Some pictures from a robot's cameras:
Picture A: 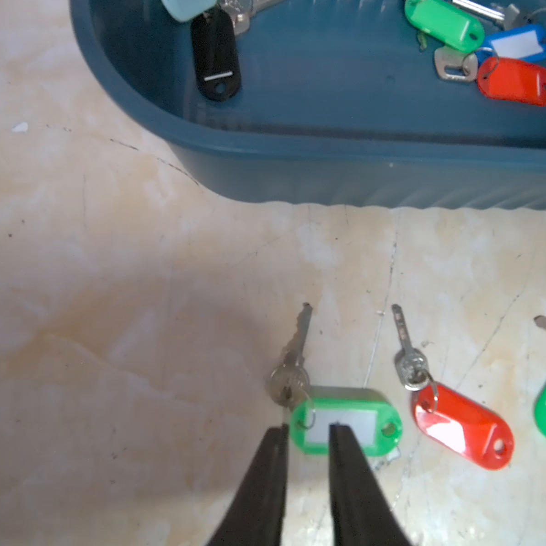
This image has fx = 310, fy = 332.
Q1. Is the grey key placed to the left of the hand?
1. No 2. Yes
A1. 1

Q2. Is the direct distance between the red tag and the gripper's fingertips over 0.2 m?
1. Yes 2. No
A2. 2

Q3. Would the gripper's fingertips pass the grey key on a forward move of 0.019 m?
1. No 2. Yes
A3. 1

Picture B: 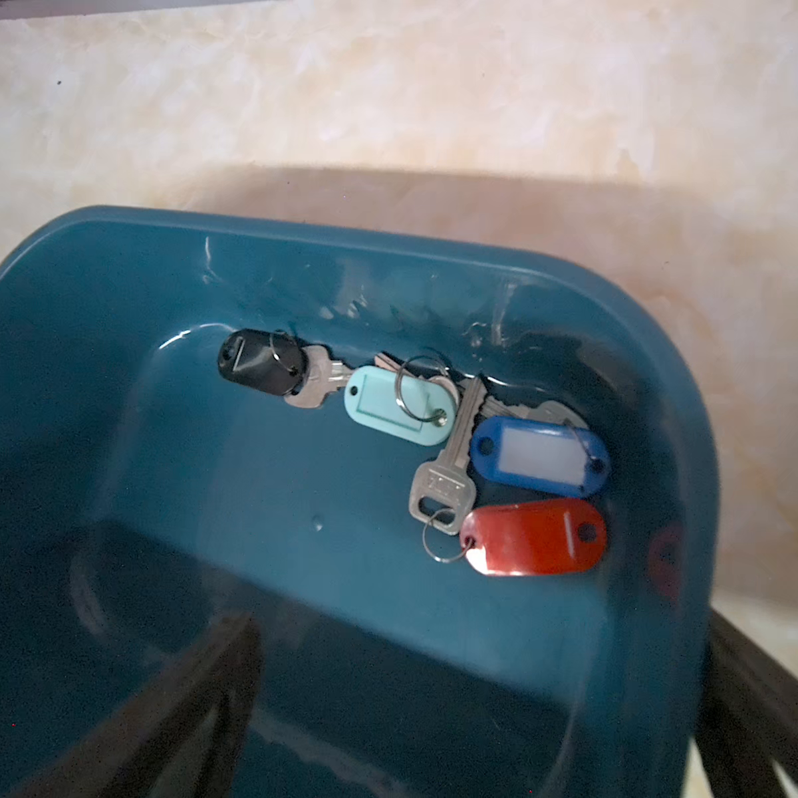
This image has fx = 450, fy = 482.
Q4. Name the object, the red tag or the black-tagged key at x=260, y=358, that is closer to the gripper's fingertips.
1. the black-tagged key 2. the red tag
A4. 2

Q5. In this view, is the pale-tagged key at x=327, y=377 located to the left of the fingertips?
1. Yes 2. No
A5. 1

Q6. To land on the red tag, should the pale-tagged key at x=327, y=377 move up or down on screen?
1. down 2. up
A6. 1

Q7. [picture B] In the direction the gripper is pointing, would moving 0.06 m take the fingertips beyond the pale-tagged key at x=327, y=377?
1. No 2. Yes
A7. 1

